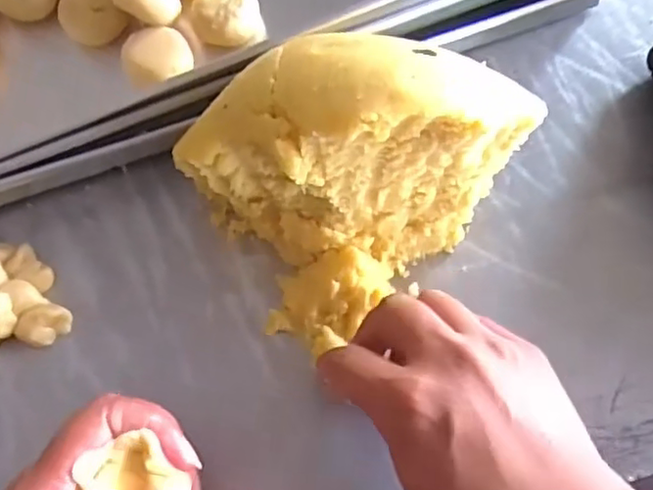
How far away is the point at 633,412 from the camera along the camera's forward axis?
332 mm

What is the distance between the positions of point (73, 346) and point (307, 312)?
0.130m

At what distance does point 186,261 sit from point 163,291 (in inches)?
0.86

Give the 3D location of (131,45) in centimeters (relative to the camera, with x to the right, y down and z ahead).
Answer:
(-11.1, -11.4, 36.5)

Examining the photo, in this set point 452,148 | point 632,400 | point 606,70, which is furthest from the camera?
point 606,70

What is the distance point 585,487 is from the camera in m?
0.248

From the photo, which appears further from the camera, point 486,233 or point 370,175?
point 486,233

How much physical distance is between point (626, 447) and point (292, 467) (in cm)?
17.4

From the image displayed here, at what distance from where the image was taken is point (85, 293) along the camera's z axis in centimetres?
36.5

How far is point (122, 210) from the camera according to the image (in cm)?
38.6

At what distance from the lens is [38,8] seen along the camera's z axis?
392 millimetres

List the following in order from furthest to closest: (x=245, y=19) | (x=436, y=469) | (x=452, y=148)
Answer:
(x=245, y=19), (x=452, y=148), (x=436, y=469)

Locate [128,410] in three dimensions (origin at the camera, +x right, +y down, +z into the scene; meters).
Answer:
(-0.081, 0.068, 0.262)

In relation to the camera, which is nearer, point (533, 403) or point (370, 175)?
point (533, 403)

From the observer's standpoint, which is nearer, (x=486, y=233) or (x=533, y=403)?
(x=533, y=403)

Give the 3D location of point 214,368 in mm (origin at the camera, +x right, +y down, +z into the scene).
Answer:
(-61, 68, 348)

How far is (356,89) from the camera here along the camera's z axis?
26.2cm

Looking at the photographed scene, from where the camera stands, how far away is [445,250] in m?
0.368

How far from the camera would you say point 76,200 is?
0.388 m

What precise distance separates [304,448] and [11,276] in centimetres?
18.7

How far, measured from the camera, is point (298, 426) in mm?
335

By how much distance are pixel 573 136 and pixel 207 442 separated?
289 millimetres

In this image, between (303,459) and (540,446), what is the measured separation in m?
0.129
